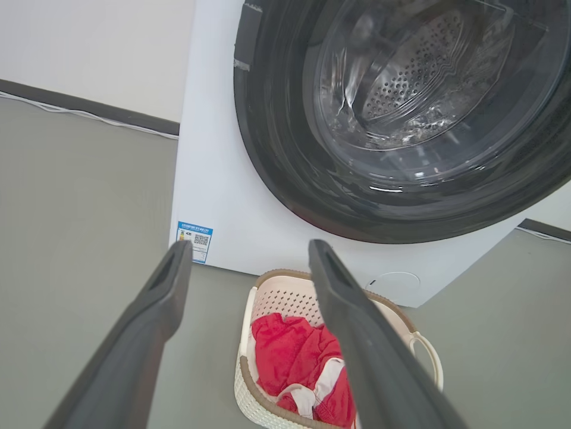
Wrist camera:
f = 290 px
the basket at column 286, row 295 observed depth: 55.8 centimeters
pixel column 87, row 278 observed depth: 52.9 centimeters
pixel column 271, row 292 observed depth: 54.6 centimeters
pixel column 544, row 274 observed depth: 106.7 centimeters
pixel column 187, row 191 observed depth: 51.0 centimeters
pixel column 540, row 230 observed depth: 122.9 centimeters
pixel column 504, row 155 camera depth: 43.0 centimeters
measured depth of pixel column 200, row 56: 35.3 centimeters
